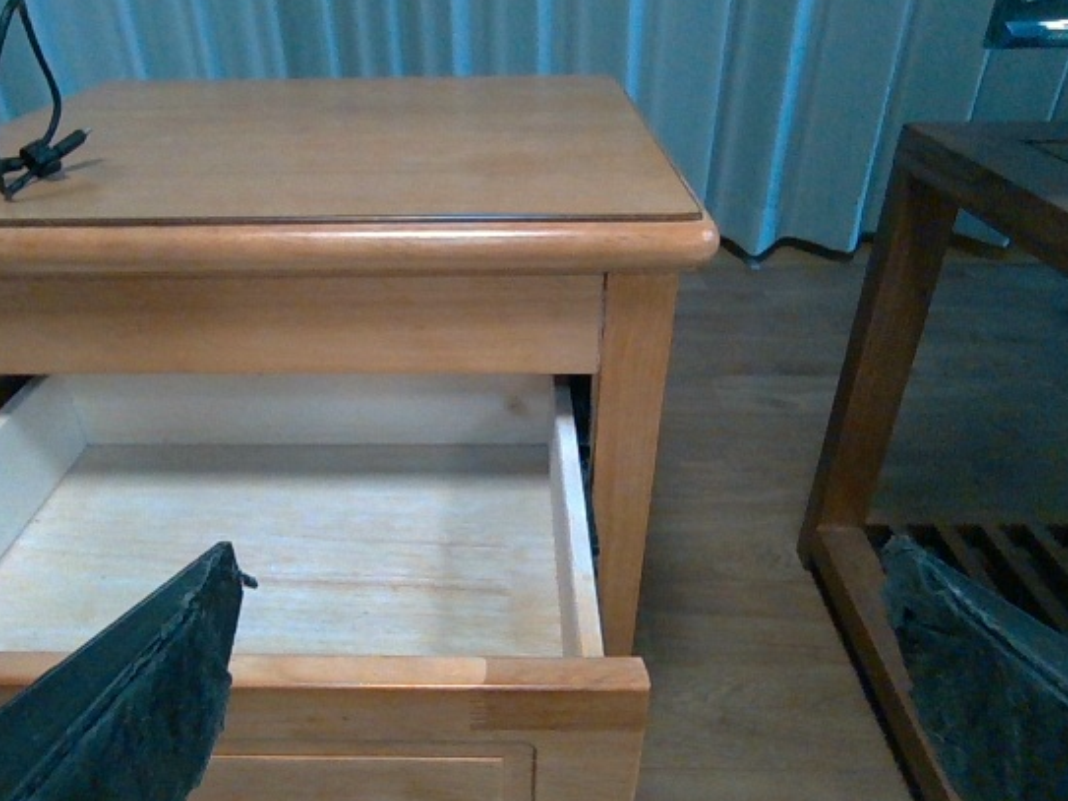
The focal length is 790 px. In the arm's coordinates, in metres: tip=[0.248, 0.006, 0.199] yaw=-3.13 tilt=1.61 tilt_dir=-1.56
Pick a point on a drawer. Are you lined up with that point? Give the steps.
Drawer: pixel (429, 697)
Spot straight below the gripper: below the picture
Gap right in the picture ≈ -0.031 m
Gap up in the picture ≈ 0.100 m
Picture right, in the arm's axes = (cos(yaw), sin(yaw)) = (cos(-3.13), sin(-3.13)) = (-1.000, -0.012)
Picture up, in the arm's axes = (-sin(yaw), cos(yaw)) = (0.012, -1.000)
Move = gap right × picture right + gap up × picture up = -0.031 × (-1.000, -0.012) + 0.100 × (0.012, -1.000) = (0.032, -0.100) m
Target = tip + move = (0.248, 0.006) + (0.032, -0.100) = (0.280, -0.094) m
Distance to move = √(0.032² + (-0.100)²) = 0.105 m
Lined up (within 0.02 m)? 0.105 ≥ 0.02, so no
